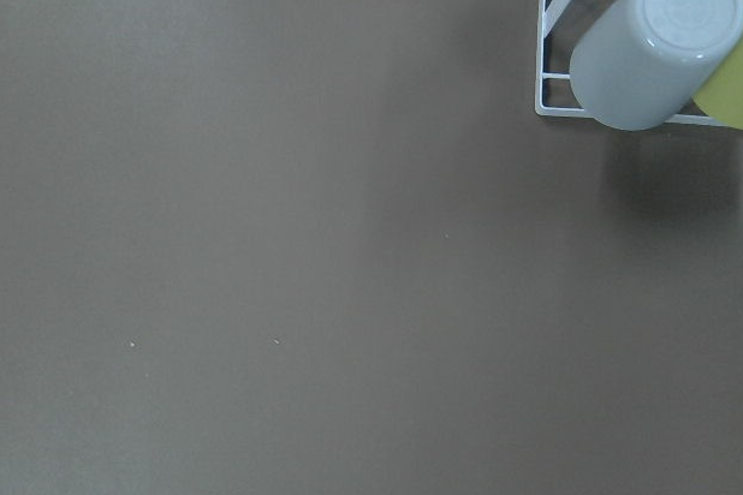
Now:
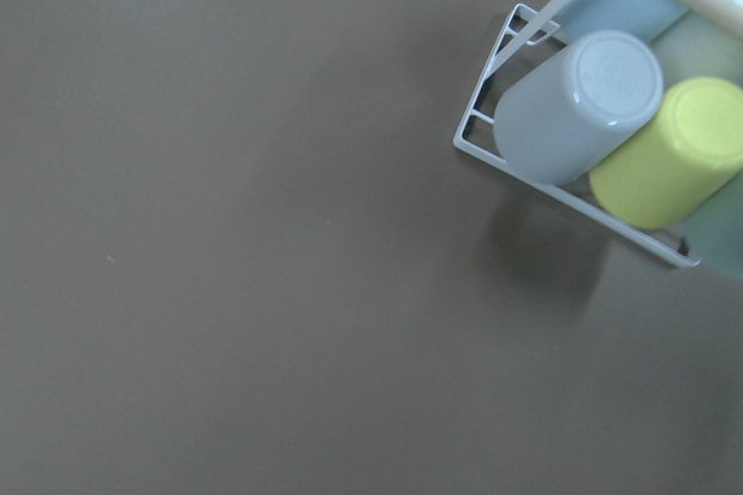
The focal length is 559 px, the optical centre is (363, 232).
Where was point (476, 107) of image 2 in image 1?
[546, 70]
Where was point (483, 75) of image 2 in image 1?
[541, 35]
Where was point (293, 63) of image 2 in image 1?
[358, 103]
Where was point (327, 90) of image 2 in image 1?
[398, 115]
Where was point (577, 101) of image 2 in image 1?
[654, 46]
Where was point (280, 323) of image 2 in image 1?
[440, 344]
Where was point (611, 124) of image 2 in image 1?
[699, 57]
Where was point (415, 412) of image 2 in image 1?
[597, 381]
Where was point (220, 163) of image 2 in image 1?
[332, 222]
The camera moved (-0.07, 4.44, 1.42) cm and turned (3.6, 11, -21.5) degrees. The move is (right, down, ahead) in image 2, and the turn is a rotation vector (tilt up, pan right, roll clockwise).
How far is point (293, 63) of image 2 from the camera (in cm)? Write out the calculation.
Match in image 1: (358, 103)
Lens distortion: small
With the camera's turn undone = (358, 103) rotated by (-3.6, -11, 21.5) degrees = (294, 125)
Shift in y = 125 − 63 = 62 px
Pixels from centre = 125 − 232 = -107 px
Depth = (focal length × move down − pixels from centre × move ahead) ÷ shift = (559 × 4.44 − (-107) × 1.42) ÷ 62 = (2481.96 − (-151.94)) ÷ 62 = 2633.9 ÷ 62 = 42.5 cm
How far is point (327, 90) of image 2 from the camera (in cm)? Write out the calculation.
Match in image 1: (398, 115)
Lens distortion: small
With the camera's turn undone = (398, 115) rotated by (-3.6, -11, 21.5) degrees = (327, 151)
Shift in y = 151 − 90 = 61 px
Pixels from centre = 151 − 232 = -81 px
Depth = (focal length × move down − pixels from centre × move ahead) ÷ shift = (559 × 4.44 − (-81) × 1.42) ÷ 61 = (2481.96 − (-115.02)) ÷ 61 = 2596.98 ÷ 61 = 42.6 cm
